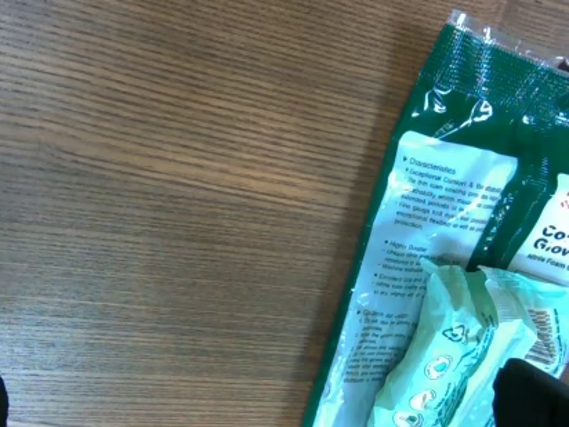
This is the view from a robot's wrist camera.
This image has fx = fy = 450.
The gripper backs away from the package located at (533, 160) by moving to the left.
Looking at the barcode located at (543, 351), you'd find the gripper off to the left in this shot.
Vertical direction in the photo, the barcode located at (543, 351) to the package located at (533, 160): up.
